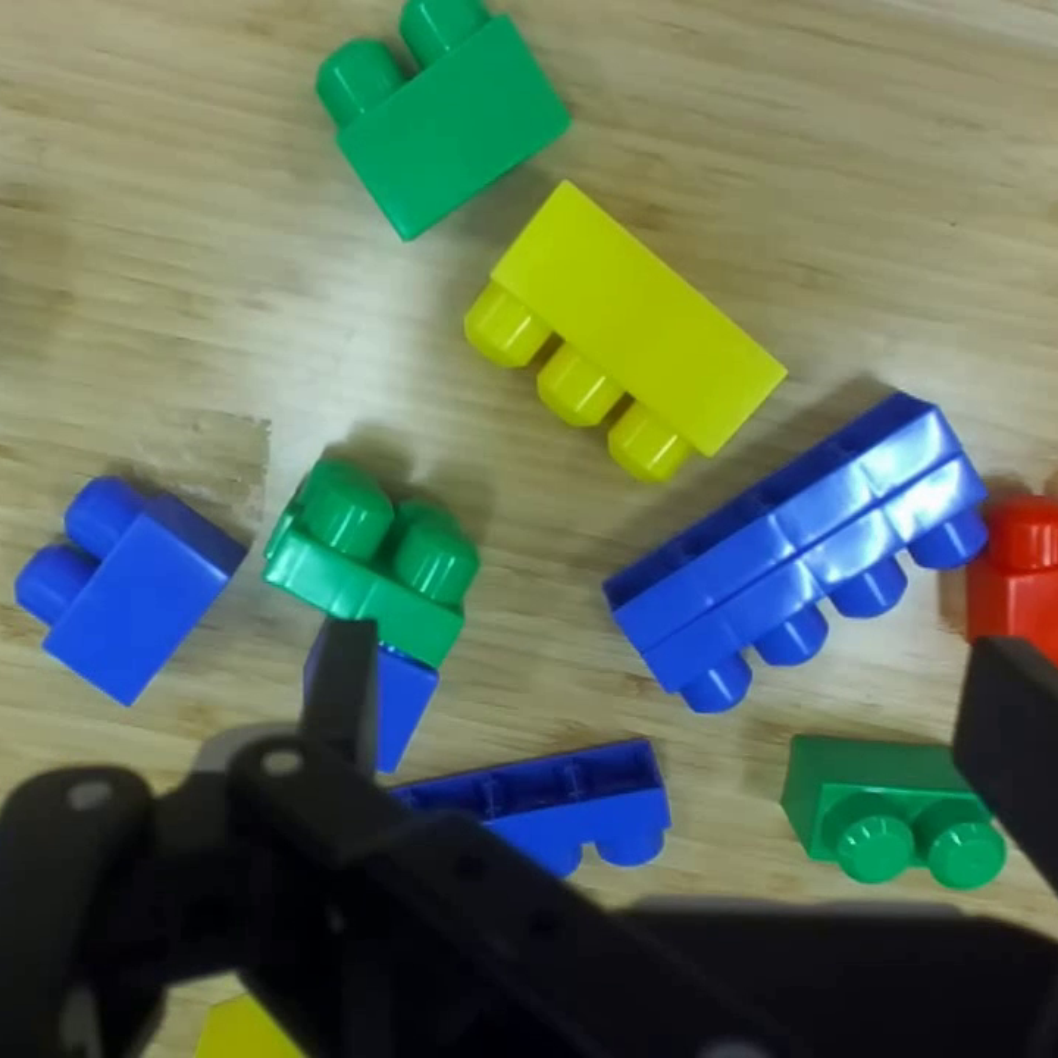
[request] In the wrist camera image, does the green brick at [375, 560] need to be moved right or left to be at the green Lego at [885, 810]?
[reply] Right.
[request] When the blue brick at [121, 589] is moved to the green brick at [375, 560], does it go right or left in the photo?
[reply] Right.
[request] Is the blue brick at [121, 589] less than 100 millimeters wide?
[reply] Yes.
[request] Is the green brick at [375, 560] located up or down from the green Lego at [885, 810], as seen in the picture?
[reply] Up.
[request] To get to the blue brick at [121, 589], does the green Lego at [885, 810] need to travel up or down in the frame?
[reply] Up.
